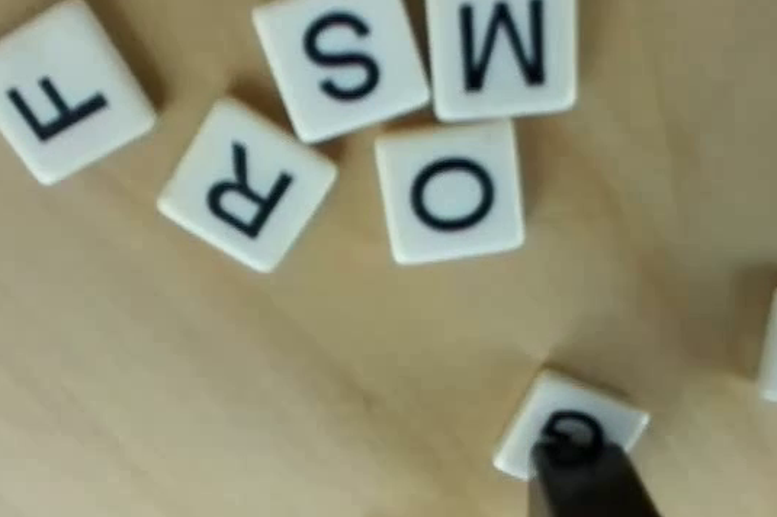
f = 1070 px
The white tile @ (54, 84) lies at roughly 5 inches from the camera.
